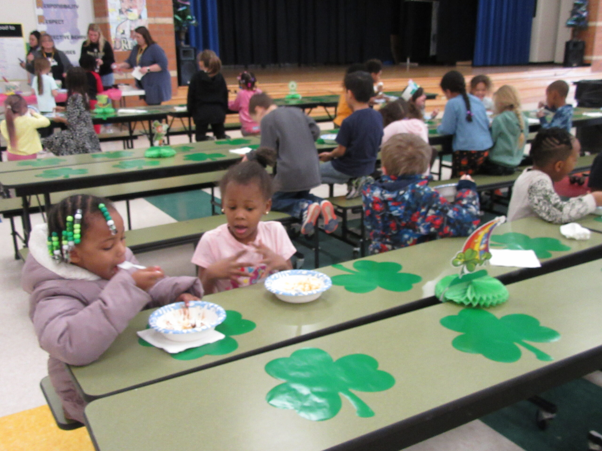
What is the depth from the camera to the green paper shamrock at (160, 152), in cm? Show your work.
Opposite edges: (144, 152), (176, 151)
Real span across the view ≈ 21.0 cm
Span in pixels = √((176 - 144)² + (152 - 151)²) = 32 px
Focal length ≈ 560 px
Depth = focal length · real span / span in pixels = 560 · 21.0 / 32 = 367.5 cm
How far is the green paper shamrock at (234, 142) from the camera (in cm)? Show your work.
Opposite edges: (215, 143), (250, 140)
Real span across the view ≈ 26.9 cm
Span in pixels = √((250 - 215)² + (143 - 140)²) = 35 px
Depth = focal length · real span / span in pixels = 560 · 26.9 / 35 = 430.4 cm
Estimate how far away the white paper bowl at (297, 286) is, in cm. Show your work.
Opposite edges: (264, 285), (331, 285)
Real span across the view ≈ 20.0 cm
Span in pixels = 331 - 264 = 67 px
Depth = focal length · real span / span in pixels = 560 · 20.0 / 67 = 167.2 cm
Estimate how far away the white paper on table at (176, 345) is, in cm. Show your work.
Opposite edges: (138, 336), (225, 335)
Real span across the view ≈ 21.7 cm
Span in pixels = √((225 - 138)² + (336 - 335)²) = 87 px
Depth = focal length · real span / span in pixels = 560 · 21.7 / 87 = 139.7 cm
